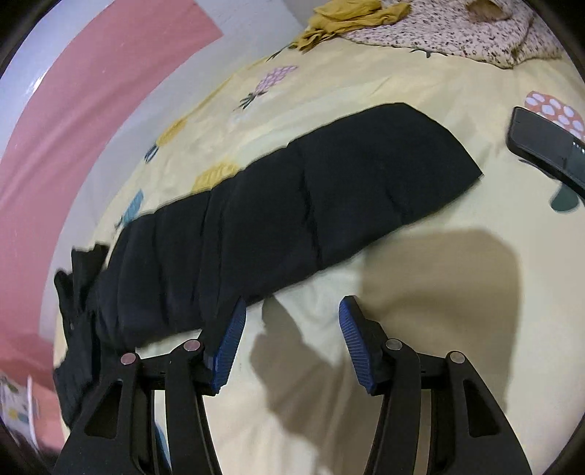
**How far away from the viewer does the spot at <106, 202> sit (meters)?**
0.618 m

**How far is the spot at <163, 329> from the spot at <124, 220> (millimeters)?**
478 mm

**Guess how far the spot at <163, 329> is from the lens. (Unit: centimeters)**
16.1 cm

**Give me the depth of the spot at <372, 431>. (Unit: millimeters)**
78 mm

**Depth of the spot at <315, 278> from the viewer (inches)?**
5.4 in

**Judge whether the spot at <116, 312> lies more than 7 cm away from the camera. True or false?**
true

